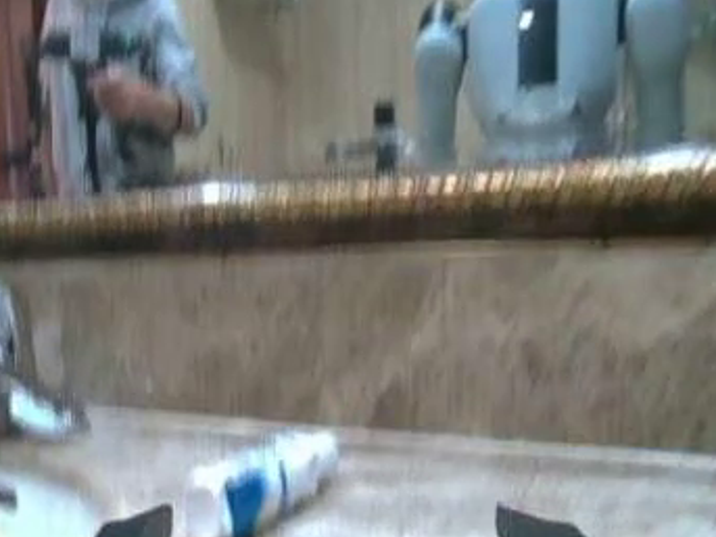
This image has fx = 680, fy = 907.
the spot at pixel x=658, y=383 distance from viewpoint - 55.6 centimeters
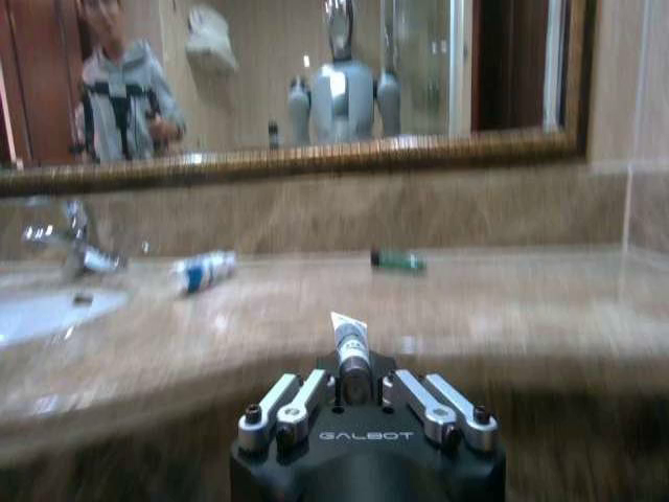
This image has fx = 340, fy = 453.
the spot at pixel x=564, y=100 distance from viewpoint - 65.3 centimeters
